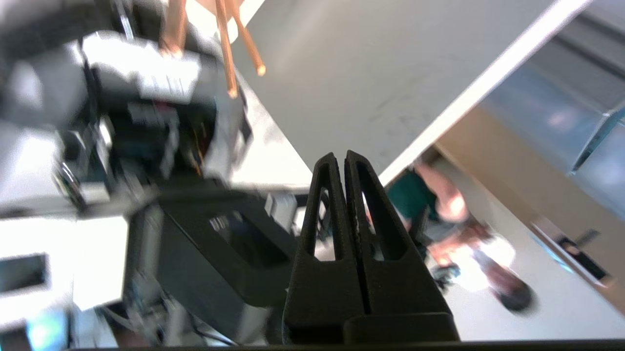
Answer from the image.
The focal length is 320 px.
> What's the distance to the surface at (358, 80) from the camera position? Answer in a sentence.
The surface at (358, 80) is at a depth of 0.242m.
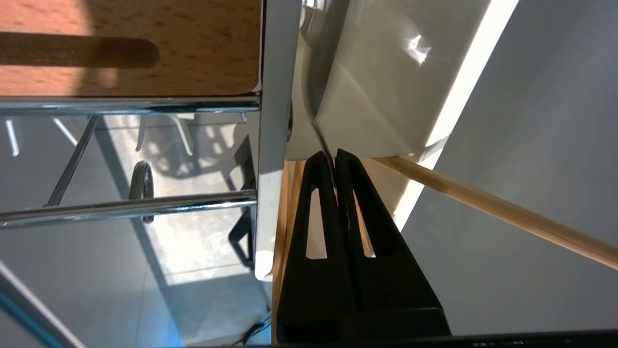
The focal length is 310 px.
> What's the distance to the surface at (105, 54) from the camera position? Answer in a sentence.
The surface at (105, 54) is at a depth of 0.085m.
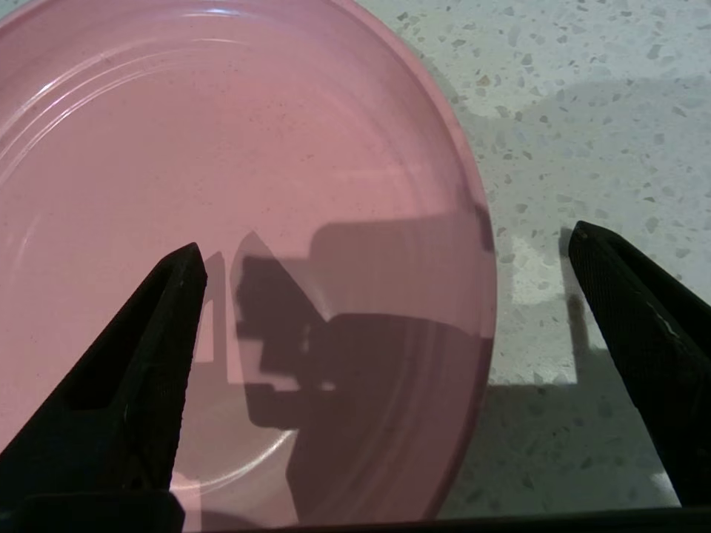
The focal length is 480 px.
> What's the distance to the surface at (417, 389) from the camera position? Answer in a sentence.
The surface at (417, 389) is at a depth of 0.128m.
